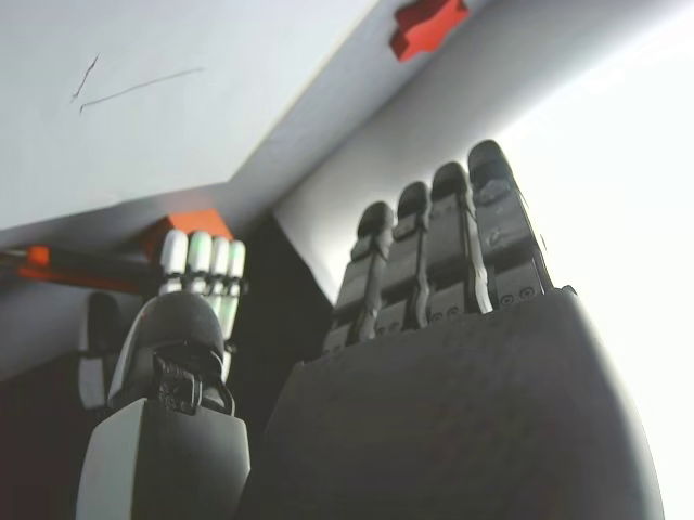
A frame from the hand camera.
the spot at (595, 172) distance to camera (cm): 34.9
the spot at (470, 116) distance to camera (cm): 35.3
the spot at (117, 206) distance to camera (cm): 25.8
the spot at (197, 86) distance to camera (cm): 19.0
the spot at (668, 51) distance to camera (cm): 28.3
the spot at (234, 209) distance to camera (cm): 41.9
